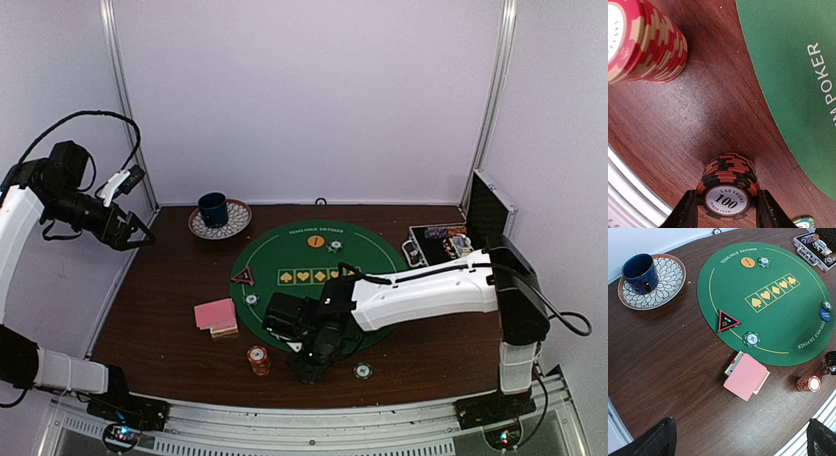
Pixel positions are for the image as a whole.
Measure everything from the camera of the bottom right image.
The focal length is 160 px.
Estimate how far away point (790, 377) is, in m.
0.41
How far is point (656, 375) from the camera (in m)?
0.35
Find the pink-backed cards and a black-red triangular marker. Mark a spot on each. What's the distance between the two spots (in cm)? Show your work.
Pink-backed cards: pixel (746, 376), depth ≈ 35.3 cm
Black-red triangular marker: pixel (728, 320), depth ≈ 40.7 cm
Difference across the image ≈ 14.0 cm
Depth difference = 40.7 - 35.3 = 5.4 cm
Total distance = √(difference across the image² + depth difference²) = √(14.0² + 5.4²) = 15.0 cm
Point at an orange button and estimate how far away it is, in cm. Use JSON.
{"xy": [746, 261], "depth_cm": 49.1}
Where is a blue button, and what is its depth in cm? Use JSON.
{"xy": [825, 314], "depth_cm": 49.3}
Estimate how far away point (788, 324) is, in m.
0.45
